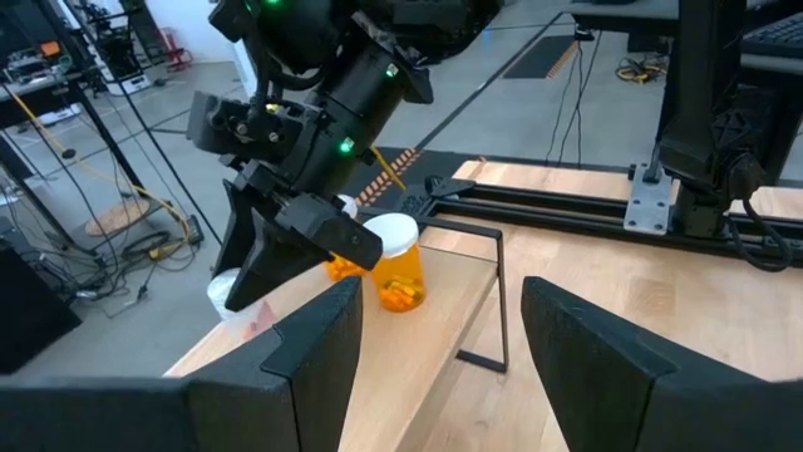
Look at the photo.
| finger-to-slim orange bottle at column 397, row 274 gap (millimeters) | 189 |
| the white cap at column 394, row 226 ahead of fingertips along the approach axis (millimeters) | 181 |
| the white cap at column 394, row 226 left/right of gripper | left |
